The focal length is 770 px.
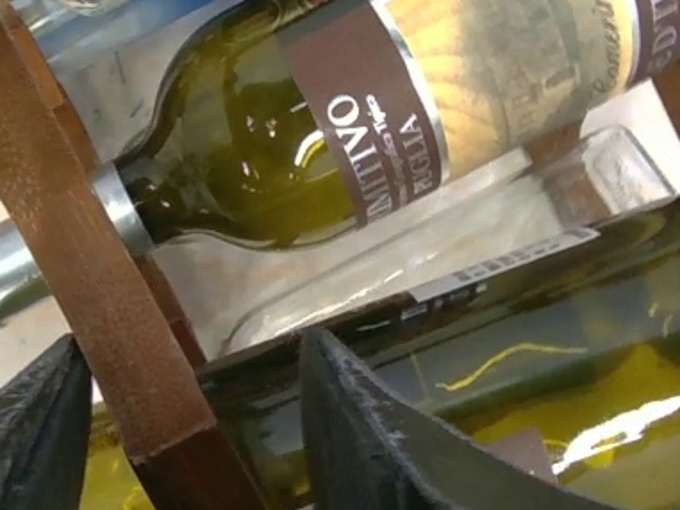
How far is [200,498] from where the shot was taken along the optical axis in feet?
0.411

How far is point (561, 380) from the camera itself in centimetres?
17.6

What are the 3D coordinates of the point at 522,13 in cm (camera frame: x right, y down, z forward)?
(4.4, -6.0, 19.9)

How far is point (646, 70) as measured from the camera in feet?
0.734

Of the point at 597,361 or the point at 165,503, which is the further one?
the point at 597,361

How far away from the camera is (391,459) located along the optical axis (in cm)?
8.6

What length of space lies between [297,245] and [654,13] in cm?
11.1

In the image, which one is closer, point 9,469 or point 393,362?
point 9,469

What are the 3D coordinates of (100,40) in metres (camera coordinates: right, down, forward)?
(-0.073, -0.066, 0.227)

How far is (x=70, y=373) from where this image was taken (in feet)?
0.376

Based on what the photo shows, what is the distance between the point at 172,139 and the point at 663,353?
0.437 ft

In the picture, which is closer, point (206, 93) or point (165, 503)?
point (165, 503)

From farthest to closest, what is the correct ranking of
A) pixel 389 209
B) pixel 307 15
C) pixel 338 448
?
pixel 389 209 → pixel 307 15 → pixel 338 448

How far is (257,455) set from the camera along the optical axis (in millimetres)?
160

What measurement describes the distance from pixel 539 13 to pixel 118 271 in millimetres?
132

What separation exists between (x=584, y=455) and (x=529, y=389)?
0.059 feet

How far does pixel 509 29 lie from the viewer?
0.654 feet

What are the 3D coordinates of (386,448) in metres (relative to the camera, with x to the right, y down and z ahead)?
(0.005, 0.022, 0.090)

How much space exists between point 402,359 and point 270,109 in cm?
7.3

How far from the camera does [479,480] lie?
0.265 ft

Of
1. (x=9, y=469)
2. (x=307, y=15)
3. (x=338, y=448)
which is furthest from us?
(x=307, y=15)

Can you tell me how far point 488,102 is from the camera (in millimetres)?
205

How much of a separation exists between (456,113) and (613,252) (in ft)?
0.166
